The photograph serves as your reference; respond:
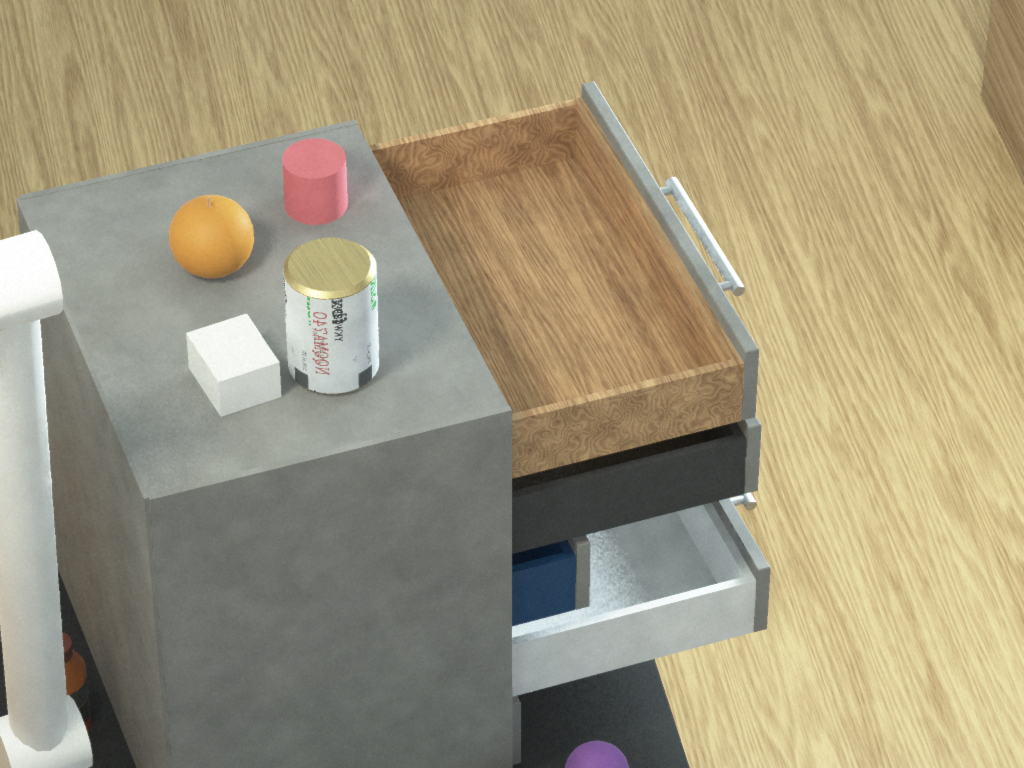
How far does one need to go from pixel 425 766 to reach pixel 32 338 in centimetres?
67.8

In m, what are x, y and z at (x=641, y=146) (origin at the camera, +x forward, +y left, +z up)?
(5.205, -0.169, 0.310)

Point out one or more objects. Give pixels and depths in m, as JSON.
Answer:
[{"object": "box", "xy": [233, 365], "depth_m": 3.177}, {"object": "can", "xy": [331, 315], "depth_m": 3.147}]

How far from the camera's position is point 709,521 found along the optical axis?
351.5 centimetres

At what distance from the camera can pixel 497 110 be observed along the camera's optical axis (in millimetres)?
5261

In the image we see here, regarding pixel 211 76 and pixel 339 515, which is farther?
pixel 211 76

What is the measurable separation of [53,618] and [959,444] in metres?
1.845

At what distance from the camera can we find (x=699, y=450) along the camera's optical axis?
332.0 cm

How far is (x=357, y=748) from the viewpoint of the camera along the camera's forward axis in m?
3.394

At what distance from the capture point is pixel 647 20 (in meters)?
5.406

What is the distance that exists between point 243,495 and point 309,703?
10.26 inches

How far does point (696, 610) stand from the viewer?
3.450 m

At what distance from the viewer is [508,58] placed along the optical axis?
5.344 metres

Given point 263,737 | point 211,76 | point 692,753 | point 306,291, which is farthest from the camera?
point 211,76

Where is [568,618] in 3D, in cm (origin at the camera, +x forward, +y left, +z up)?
(350.4, -5.0, -20.6)

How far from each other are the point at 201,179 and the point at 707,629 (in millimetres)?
588

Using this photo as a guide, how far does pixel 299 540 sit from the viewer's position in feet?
10.520

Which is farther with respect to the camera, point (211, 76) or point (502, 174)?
point (211, 76)
